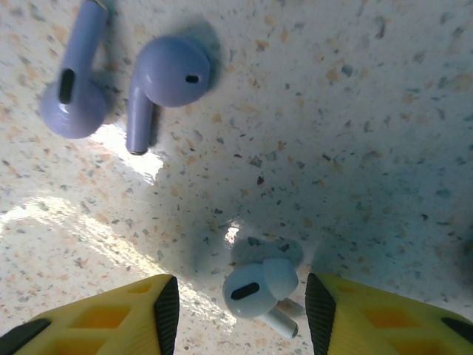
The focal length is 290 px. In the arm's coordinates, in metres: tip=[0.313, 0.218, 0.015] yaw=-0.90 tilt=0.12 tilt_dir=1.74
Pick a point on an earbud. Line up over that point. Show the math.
Earbud: pixel (72, 106)
Where the gripper would land: (241, 288)
Gap right in the image ≈ -0.038 m
Gap up in the image ≈ 0.058 m
Image right, in the arm's axes = (cos(yaw), sin(yaw)) = (cos(-0.90), sin(-0.90)) = (0.622, -0.783)
Image up, in the arm's axes = (-sin(yaw), cos(yaw)) = (0.783, 0.622)
Move = gap right × image right + gap up × image up = -0.038 × (0.622, -0.783) + 0.058 × (0.783, 0.622) = (0.022, 0.066) m
New position = tip + move = (0.313, 0.218) + (0.022, 0.066) = (0.335, 0.284) m
Distance to move = √(0.022² + 0.066²) = 0.070 m
Lined up before the move (within 0.02 m)? 0.070 ≥ 0.02, so no
